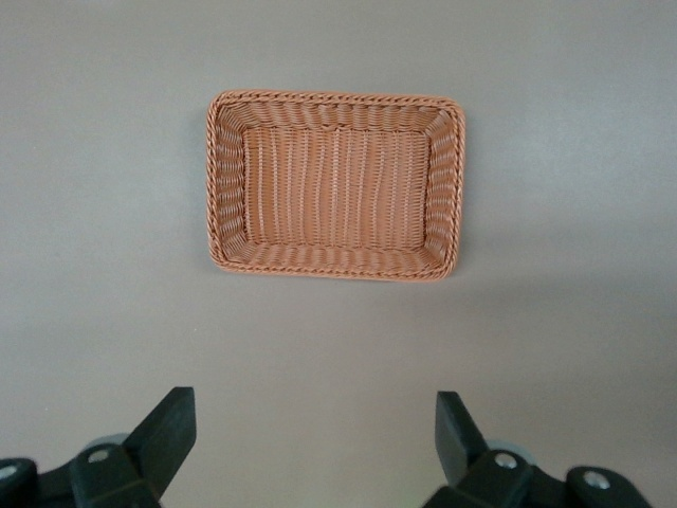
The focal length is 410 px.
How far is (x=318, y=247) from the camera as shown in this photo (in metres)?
0.621

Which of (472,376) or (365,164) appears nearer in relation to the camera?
(365,164)

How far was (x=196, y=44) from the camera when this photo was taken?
0.590 m

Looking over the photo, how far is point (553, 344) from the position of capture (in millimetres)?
632

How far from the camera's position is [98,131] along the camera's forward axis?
612mm

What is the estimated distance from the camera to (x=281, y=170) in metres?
0.607

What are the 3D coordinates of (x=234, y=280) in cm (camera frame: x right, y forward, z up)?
(-16.7, 63.7, -3.5)

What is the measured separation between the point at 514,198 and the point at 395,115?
0.708ft

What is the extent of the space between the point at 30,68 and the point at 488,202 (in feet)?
2.320

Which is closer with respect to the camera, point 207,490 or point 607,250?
point 607,250

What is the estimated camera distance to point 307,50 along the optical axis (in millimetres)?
586

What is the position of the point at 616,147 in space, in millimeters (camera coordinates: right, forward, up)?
(398, 589, 161)

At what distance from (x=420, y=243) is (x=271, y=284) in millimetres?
236

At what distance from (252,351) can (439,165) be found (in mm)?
402

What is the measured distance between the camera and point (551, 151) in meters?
0.593

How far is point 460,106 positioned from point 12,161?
0.681 m

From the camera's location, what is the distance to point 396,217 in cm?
61.0

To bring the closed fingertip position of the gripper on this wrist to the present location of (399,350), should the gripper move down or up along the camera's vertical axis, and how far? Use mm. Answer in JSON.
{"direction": "down", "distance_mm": 82}

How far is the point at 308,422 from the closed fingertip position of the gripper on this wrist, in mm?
543

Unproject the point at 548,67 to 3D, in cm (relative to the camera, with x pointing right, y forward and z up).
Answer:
(29.4, 57.8, 27.2)

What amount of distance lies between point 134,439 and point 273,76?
57.3cm

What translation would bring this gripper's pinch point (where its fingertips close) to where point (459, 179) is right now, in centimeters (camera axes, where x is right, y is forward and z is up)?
(16.6, 37.8, 16.7)

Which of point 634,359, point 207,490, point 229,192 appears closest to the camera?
point 229,192

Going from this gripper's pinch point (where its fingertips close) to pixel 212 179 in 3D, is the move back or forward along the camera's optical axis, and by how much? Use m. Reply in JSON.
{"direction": "forward", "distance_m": 0.393}

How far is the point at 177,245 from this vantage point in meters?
0.632

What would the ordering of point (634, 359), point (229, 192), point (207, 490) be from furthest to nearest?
point (207, 490), point (634, 359), point (229, 192)

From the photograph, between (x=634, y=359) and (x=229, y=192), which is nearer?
(x=229, y=192)
